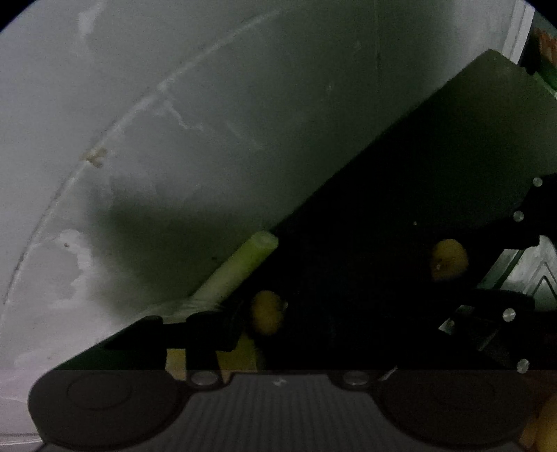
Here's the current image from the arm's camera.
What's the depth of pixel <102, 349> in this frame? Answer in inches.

2.7 in

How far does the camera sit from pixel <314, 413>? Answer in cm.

4.8 cm

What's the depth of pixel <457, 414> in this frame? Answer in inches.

1.5 in

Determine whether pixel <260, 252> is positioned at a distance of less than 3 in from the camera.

no

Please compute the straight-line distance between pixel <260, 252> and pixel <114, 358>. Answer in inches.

4.1 in

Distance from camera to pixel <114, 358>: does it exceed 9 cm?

no

